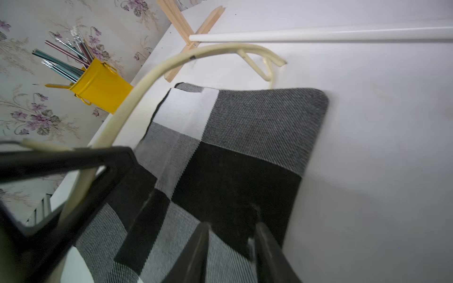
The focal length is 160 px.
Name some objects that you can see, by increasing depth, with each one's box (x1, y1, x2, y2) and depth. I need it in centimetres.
- checkered cloth: [76, 83, 328, 283], 16.7 cm
- white rod: [189, 21, 453, 42], 21.3 cm
- yellow bucket: [69, 58, 133, 114], 36.8 cm
- wooden stand: [157, 0, 224, 82], 37.1 cm

